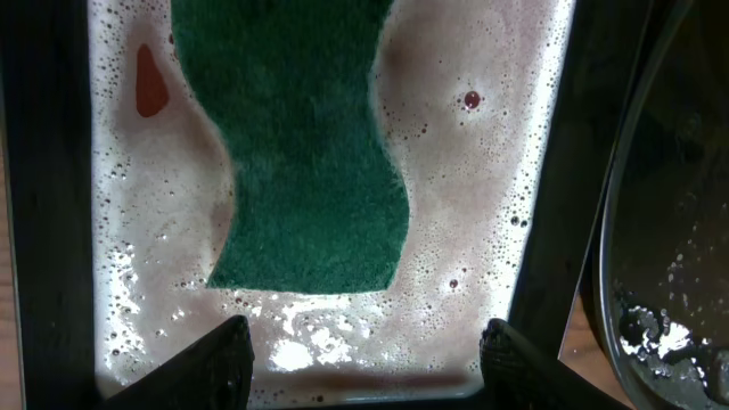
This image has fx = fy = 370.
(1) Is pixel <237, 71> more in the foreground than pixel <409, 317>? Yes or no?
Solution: Yes
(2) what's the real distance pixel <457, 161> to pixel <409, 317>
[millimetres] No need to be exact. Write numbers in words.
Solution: Seventy-four millimetres
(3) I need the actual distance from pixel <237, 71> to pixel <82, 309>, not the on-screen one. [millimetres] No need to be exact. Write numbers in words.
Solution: One hundred two millimetres
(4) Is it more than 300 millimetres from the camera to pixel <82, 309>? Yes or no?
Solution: No
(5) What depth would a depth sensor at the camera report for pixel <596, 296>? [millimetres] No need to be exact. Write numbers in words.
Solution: One hundred eighty-six millimetres
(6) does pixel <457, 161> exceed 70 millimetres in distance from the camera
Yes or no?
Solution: Yes
